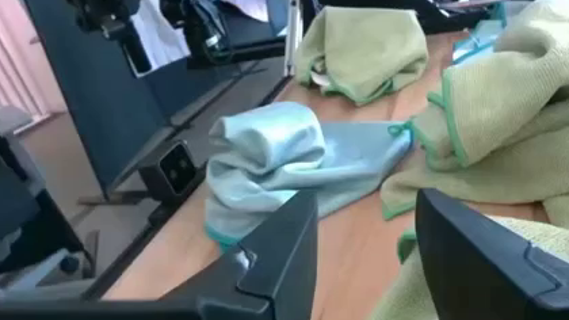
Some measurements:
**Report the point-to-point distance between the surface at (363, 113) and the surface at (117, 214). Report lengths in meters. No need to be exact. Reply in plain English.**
Roughly 2.20 m.

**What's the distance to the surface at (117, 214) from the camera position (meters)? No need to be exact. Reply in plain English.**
The surface at (117, 214) sits about 2.46 m away.

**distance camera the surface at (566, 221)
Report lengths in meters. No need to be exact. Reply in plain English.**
Around 0.27 m.

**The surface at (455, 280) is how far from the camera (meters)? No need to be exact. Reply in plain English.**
Depth: 0.08 m.

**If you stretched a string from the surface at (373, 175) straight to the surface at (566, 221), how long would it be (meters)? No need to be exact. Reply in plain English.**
They're about 0.15 m apart.

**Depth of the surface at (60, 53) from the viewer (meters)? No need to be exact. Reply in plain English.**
2.23 m, roughly.

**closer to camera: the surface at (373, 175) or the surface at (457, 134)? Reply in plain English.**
The surface at (457, 134) sits closer.

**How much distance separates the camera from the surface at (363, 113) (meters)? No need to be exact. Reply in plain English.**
The surface at (363, 113) sits about 0.51 m away.

